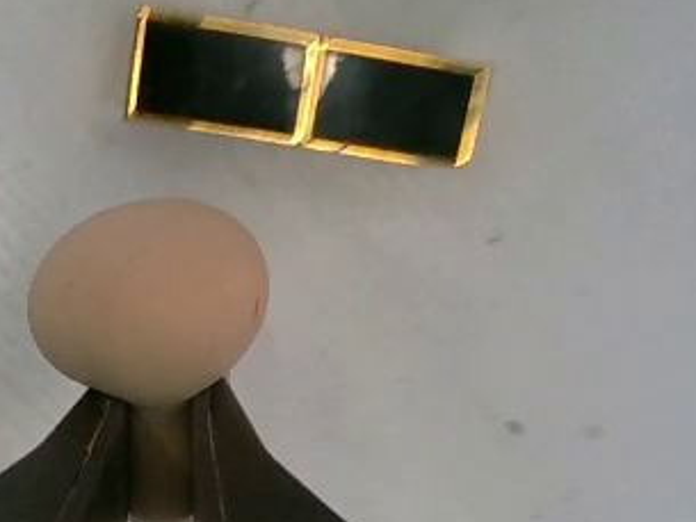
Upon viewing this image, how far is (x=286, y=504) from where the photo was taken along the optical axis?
8.9 cm

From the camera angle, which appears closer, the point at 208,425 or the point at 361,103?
the point at 208,425

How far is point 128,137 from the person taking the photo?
7.92 inches

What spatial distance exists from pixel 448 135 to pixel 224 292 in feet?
0.26

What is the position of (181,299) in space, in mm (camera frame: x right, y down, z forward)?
(-25, 6, 130)

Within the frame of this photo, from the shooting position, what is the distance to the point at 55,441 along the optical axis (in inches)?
4.11

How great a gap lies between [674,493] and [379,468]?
84 millimetres

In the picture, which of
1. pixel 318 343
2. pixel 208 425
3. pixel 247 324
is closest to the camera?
pixel 208 425

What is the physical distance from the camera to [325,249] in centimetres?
21.9

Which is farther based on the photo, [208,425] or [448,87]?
[448,87]

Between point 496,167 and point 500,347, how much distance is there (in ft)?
0.15

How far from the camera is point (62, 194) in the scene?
7.90 inches

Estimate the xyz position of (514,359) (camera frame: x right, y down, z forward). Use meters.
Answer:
(0.042, 0.025, 0.238)

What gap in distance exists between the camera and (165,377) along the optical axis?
12.7 cm

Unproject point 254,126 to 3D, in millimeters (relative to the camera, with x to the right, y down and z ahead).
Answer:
(-20, -28, 185)

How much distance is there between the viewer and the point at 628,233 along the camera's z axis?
0.776 feet

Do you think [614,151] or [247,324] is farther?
[614,151]

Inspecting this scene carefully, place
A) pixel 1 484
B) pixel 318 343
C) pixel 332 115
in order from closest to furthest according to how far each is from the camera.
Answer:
pixel 1 484, pixel 332 115, pixel 318 343

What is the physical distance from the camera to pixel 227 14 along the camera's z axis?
200 millimetres

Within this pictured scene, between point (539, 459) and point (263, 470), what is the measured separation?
16.2cm

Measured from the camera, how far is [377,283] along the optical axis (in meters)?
0.22

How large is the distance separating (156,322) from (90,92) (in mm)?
89

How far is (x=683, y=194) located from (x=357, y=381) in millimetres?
93
